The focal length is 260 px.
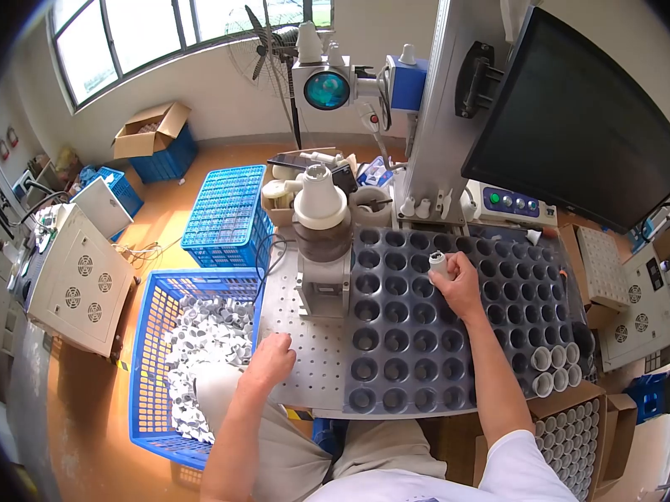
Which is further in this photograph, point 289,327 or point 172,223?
point 172,223

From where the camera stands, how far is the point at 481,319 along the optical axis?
0.382 metres

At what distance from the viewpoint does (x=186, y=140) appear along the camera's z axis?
1.926 meters

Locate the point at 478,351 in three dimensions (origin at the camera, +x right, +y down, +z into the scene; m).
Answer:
(0.245, 0.172, 0.369)

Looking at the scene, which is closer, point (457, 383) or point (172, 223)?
point (457, 383)

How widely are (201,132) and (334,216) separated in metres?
2.374

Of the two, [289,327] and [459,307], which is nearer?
[459,307]

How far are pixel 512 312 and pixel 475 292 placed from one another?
15.0cm

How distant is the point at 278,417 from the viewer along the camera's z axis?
0.370 metres

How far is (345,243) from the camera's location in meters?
0.341

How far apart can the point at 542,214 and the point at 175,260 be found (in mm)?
2058

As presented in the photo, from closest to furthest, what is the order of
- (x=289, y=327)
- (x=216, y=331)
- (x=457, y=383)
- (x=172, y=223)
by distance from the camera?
(x=457, y=383), (x=289, y=327), (x=216, y=331), (x=172, y=223)

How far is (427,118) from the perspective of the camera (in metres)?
0.390

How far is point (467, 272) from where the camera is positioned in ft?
1.331

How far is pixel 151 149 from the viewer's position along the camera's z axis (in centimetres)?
159.6

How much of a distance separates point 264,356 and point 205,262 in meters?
1.229

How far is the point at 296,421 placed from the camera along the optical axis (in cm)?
101.4

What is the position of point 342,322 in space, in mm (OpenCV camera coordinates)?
(14, 141, 496)

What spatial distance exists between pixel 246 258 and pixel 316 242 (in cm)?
107.2

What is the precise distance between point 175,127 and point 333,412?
234.0 cm

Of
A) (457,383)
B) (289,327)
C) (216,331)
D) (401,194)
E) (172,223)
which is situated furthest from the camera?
(172,223)

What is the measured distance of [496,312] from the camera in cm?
44.1

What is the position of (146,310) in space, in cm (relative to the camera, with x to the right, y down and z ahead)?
(-87.5, 26.1, 93.0)
